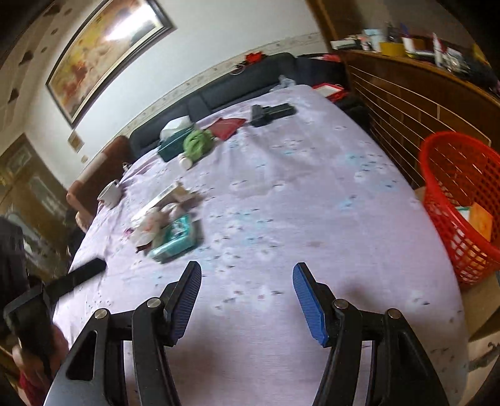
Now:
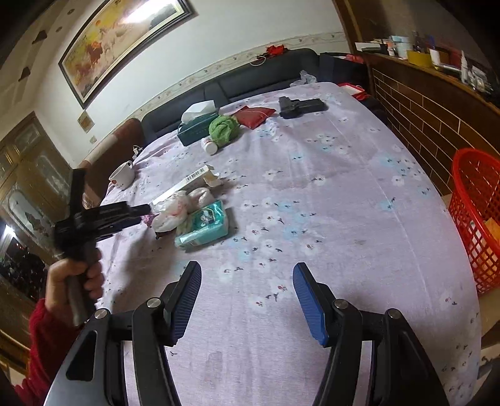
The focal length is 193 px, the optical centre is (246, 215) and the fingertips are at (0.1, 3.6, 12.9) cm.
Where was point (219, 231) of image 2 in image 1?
[185, 243]
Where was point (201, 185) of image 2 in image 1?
[172, 200]
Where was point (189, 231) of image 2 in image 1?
[161, 244]
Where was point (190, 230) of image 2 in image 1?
[162, 243]
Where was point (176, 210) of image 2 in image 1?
[148, 225]
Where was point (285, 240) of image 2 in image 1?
[243, 247]
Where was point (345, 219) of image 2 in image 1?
[302, 222]
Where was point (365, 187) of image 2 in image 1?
[325, 188]
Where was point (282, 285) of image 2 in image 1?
[239, 290]
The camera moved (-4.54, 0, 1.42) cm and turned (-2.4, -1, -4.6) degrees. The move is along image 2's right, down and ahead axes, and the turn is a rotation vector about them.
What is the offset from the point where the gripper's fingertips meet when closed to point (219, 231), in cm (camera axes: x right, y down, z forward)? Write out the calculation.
In image 1: (185, 243)
Lens distortion: small
With the camera's turn undone = (185, 243) rotated by (2.4, 1, 4.6) degrees = (187, 230)
Disparity in x = 187 - 219 = -32 px
Pixels from centre = 187 - 246 = -59 px
Depth = (focal length * move right - pixels from centre * move ahead) / disparity = (193 * (-4.54) - (-59) * 1.42) / (-32) = (-876.22 - (-83.78)) / (-32) = -792.44 / (-32) = 24.8 cm
Right of the camera = (x - centre x) * depth / focal length = (219 - 246) * 24.8 / 193 = -3.5 cm
Down from the camera = (y - centre y) * depth / focal length = (231 - 215) * 24.8 / 193 = 2.1 cm
From the fingertips = (right, down, depth) - fingertips = (-3.5, 2.1, 24.8) - (0.1, 3.6, 12.9) = (-3.6, -1.5, 11.9) cm
Between the fingers? no
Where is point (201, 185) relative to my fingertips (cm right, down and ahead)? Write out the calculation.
In image 1: (172, 200)
Lens distortion: too large to triangulate
Depth by eye ~ 30.2 cm
Right of the camera ~ -7.2 cm
Down from the camera ~ -4.9 cm
From the fingertips = (right, down, depth) - fingertips = (-7.2, -4.9, 30.2) - (0.1, 3.6, 12.9) = (-7.3, -8.5, 17.3) cm
Between the fingers? no
